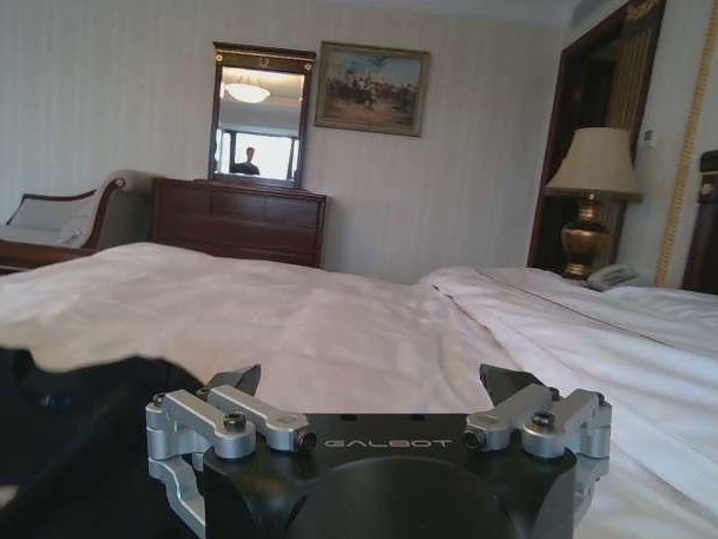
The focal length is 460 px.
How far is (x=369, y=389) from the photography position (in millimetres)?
608

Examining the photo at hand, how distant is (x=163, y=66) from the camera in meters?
3.341

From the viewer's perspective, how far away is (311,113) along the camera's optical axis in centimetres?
339.6

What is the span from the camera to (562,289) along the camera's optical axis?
1178 mm

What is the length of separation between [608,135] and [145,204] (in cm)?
278.1

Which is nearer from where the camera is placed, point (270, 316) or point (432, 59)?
point (270, 316)

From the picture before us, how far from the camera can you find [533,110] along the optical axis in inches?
134.24

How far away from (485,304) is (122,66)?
3460mm

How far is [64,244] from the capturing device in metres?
2.874

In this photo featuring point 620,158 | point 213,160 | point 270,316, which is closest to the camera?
point 270,316

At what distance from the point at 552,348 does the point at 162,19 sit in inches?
144.16

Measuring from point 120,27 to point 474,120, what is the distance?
2677 mm

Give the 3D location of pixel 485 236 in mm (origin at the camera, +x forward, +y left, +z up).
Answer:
(3540, -959, 252)

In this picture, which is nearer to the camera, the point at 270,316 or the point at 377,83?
the point at 270,316

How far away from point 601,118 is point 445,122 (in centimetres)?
103.6

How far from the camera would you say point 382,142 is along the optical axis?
3441mm

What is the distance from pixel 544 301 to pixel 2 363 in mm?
950

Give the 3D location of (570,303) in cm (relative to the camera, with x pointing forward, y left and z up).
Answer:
(97.4, -44.2, -7.2)

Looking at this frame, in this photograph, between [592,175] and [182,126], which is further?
[182,126]

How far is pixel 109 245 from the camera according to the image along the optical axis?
291.3cm

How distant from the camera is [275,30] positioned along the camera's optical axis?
3315 millimetres

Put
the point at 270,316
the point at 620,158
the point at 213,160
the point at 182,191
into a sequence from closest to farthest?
the point at 270,316
the point at 620,158
the point at 182,191
the point at 213,160

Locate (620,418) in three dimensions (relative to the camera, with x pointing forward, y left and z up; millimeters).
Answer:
(531, -299, -170)
